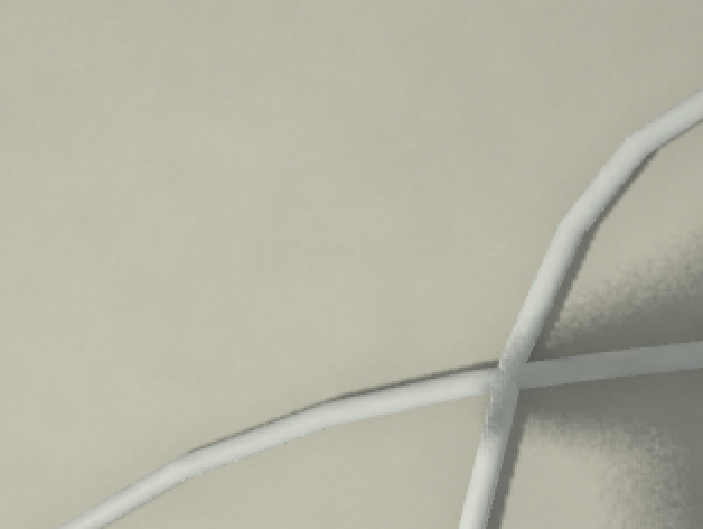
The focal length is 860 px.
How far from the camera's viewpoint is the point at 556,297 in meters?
0.188

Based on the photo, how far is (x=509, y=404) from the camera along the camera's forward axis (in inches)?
7.15

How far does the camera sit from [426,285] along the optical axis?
7.64 inches

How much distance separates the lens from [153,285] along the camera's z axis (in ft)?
0.680

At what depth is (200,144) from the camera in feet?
0.690

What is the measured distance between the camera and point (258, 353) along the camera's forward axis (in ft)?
0.655

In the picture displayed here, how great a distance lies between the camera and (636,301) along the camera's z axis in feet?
0.606

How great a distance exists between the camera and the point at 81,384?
0.680 feet
